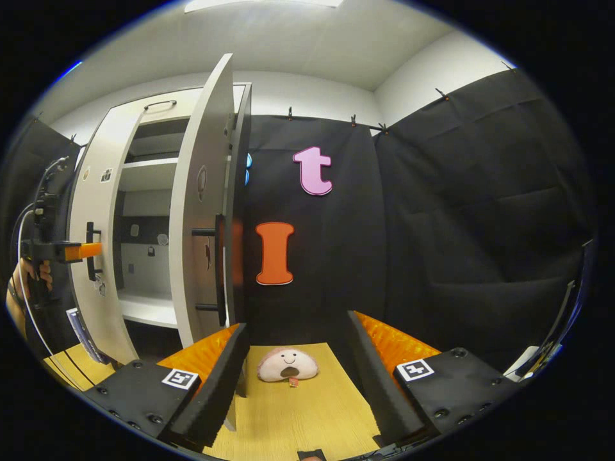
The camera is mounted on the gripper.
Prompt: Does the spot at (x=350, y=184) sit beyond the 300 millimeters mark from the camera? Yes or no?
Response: Yes

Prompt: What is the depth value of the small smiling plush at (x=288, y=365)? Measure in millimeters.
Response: That's 469 millimeters.

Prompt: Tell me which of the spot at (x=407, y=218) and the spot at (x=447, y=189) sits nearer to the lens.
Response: Pretty sure it's the spot at (x=447, y=189).

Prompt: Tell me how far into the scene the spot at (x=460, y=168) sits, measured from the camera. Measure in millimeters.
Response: The camera is 578 millimeters from the spot at (x=460, y=168).

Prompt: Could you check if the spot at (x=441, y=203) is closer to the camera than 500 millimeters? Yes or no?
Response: No

